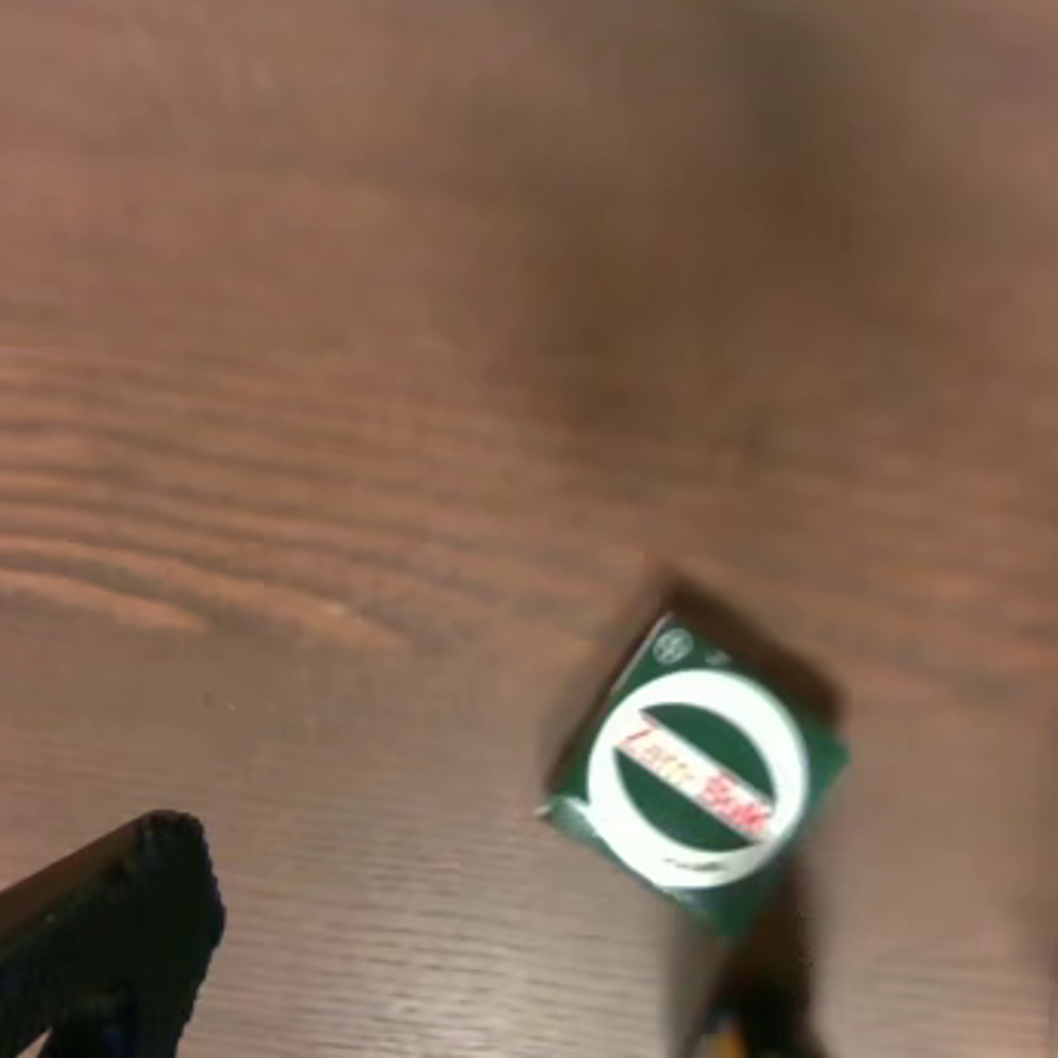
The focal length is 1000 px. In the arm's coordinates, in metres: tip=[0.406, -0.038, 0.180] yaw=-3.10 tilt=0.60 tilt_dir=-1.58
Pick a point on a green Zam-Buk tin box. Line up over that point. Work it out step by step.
Green Zam-Buk tin box: at (706, 755)
Going straight down, the gripper lands at: (634, 729)
Gap right in the picture ≈ 0.019 m
Gap up in the picture ≈ -0.007 m
Picture right, in the arm's axes = (cos(yaw), sin(yaw)) = (cos(-3.10), sin(-3.10)) = (-0.999, -0.042)
Picture up, in the arm's axes = (-sin(yaw), cos(yaw)) = (0.042, -0.999)
Move = gap right * picture right + gap up * picture up = 0.019 * (-0.999, -0.042) + (-0.007) * (0.042, -0.999) = (-0.019, 0.006) m
Target = tip + move = (0.406, -0.038) + (-0.019, 0.006) = (0.387, -0.032) m
Distance to move = sqrt((-0.019)^2 + 0.006^2) = 0.01992 m
Lined up before the move (within 0.02 m)? 0.01992 < 0.02, so yes
